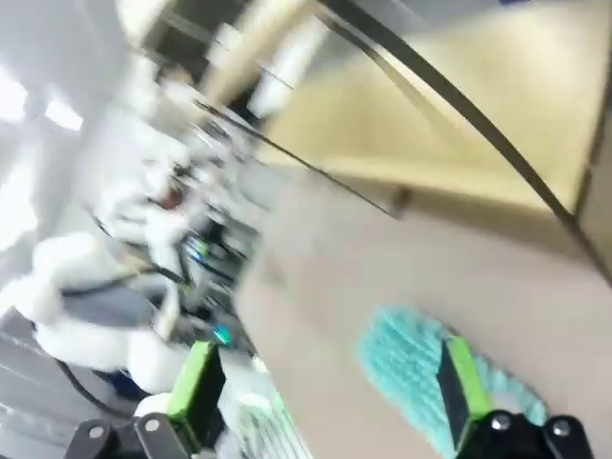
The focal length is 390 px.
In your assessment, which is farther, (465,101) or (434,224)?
(434,224)

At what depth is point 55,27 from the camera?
8.540ft

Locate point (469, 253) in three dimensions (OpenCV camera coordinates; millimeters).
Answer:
(203, 29, 450)

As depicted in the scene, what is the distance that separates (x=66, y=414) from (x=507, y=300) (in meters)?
4.721

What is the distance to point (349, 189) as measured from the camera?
0.768 m

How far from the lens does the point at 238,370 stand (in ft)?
3.346

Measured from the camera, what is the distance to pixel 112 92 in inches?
228.25

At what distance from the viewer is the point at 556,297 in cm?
32.2

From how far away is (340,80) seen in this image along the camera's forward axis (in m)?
0.616

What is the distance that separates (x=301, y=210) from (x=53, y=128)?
4.210 m

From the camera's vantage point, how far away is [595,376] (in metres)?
0.252

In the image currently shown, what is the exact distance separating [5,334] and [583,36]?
5.621m

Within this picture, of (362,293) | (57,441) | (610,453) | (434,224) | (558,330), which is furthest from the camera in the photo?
(57,441)

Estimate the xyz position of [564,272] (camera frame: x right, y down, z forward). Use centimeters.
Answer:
(25.7, 4.1, 32.4)

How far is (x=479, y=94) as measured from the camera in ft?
0.960

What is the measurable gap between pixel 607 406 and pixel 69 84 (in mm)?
4833

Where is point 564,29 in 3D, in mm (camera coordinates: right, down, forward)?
(198, -157, 223)

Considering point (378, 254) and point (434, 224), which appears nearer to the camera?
point (434, 224)

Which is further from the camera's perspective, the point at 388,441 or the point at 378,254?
the point at 378,254

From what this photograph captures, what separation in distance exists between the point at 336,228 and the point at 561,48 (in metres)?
0.588

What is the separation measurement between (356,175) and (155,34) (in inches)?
264.66

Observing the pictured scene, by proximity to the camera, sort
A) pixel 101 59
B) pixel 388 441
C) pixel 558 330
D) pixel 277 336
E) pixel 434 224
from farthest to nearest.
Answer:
pixel 101 59
pixel 277 336
pixel 434 224
pixel 388 441
pixel 558 330

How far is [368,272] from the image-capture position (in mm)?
624
